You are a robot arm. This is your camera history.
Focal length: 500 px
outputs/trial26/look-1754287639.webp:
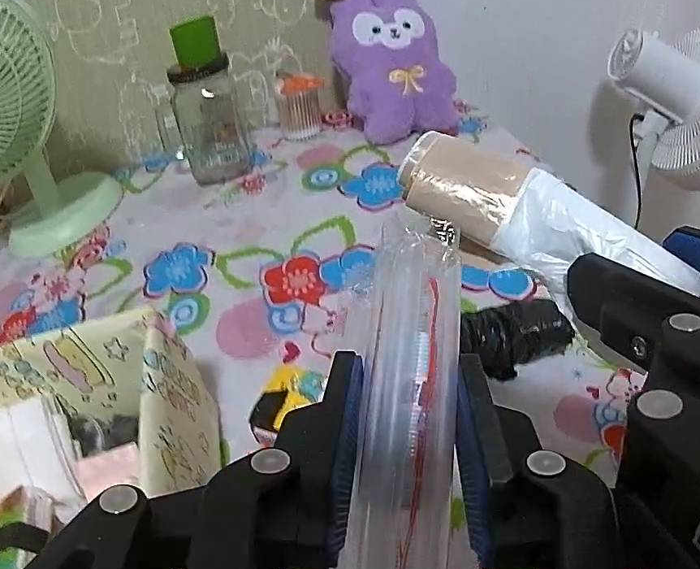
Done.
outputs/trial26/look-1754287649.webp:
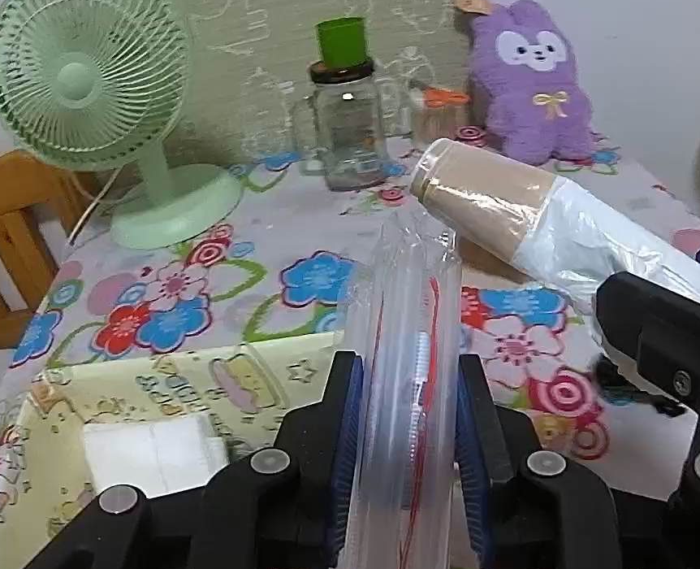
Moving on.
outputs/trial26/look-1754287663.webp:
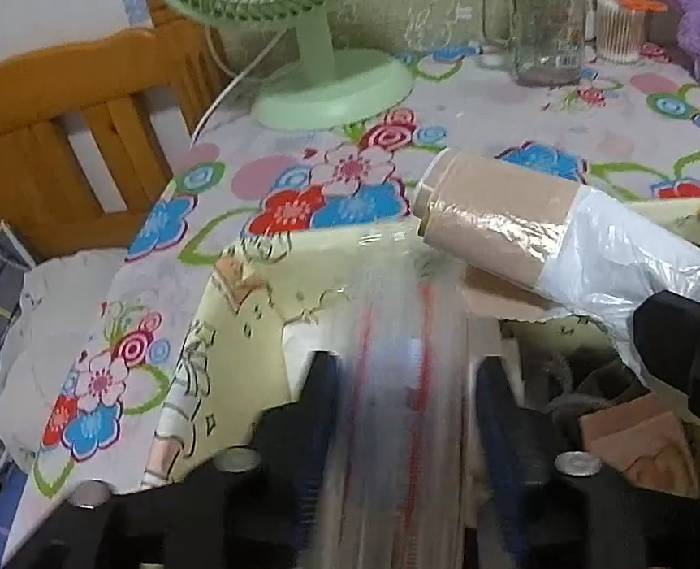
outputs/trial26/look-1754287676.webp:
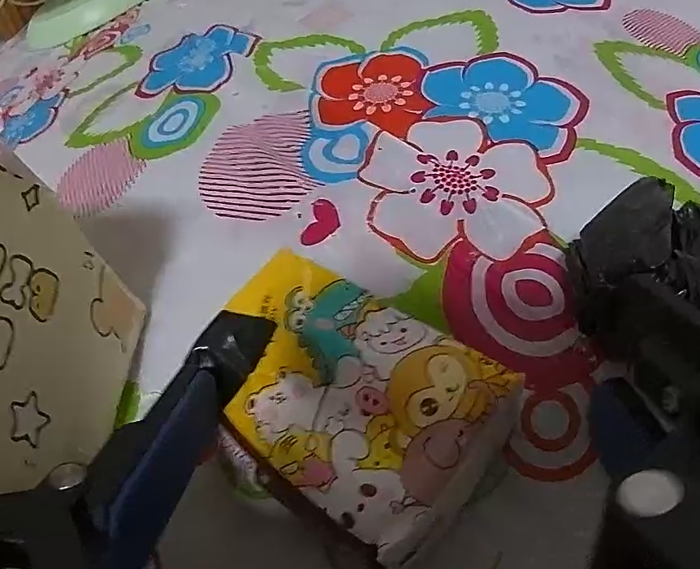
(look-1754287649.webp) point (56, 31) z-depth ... 0.335 meters
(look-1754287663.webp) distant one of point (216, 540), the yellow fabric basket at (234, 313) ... the yellow fabric basket at (234, 313)
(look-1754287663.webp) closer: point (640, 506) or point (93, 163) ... point (640, 506)
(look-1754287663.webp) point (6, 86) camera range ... 0.582 meters
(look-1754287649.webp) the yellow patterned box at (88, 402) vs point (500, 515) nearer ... point (500, 515)
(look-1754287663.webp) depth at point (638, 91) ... 0.414 meters
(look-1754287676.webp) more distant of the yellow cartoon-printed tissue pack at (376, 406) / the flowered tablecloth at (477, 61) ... the flowered tablecloth
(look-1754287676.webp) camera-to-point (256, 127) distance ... 0.206 meters
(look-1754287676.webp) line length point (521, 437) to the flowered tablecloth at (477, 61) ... 0.170 meters
